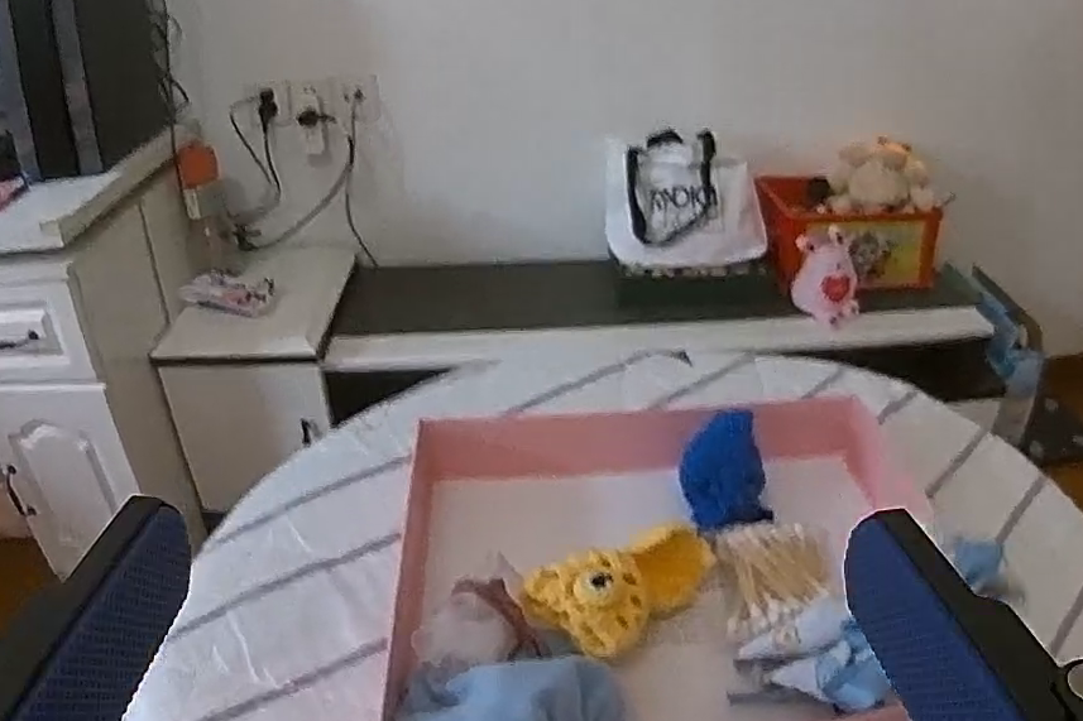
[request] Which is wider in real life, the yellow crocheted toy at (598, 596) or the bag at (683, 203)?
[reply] the bag
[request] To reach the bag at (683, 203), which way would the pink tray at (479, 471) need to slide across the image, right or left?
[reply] right
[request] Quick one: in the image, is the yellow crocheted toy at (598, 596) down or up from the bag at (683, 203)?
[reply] down
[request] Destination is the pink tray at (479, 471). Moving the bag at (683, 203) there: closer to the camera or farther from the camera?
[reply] closer
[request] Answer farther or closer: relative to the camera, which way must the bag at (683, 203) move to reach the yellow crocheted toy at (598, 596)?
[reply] closer
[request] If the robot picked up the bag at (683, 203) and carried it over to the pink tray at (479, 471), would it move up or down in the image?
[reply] down
